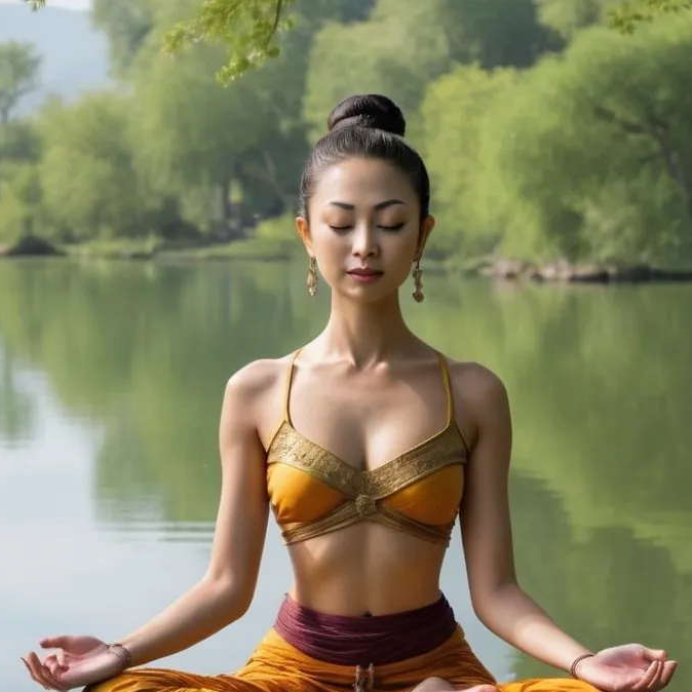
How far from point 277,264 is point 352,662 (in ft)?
124

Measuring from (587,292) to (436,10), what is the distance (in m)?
16.0

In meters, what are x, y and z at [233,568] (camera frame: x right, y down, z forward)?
(-0.24, 0.47, 4.07)

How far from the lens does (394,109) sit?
417 centimetres

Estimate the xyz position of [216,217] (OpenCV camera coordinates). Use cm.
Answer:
(-327, -324, 4887)

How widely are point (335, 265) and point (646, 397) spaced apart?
9.62 meters

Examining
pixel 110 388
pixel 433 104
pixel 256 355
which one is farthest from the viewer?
pixel 433 104

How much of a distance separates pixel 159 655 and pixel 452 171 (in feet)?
111

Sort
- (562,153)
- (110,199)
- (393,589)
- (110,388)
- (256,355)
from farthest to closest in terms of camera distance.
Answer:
(110,199), (562,153), (256,355), (110,388), (393,589)

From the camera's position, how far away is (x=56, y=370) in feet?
51.2

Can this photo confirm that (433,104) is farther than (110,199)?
No

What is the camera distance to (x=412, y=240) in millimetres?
4077

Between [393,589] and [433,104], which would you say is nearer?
[393,589]

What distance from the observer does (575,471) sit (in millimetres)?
9928

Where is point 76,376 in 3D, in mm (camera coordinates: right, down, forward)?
(-2110, 237, 15154)

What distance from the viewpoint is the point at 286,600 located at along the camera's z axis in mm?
4151

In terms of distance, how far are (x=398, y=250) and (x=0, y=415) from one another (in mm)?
8880

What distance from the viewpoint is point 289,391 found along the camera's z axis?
4.13 metres

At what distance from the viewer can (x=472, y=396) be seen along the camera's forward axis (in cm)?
411

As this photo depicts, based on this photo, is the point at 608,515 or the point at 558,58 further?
the point at 558,58

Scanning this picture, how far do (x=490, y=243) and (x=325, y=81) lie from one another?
8.26 metres

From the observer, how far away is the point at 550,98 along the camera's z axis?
32.4 meters

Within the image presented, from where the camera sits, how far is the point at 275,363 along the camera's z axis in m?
4.22
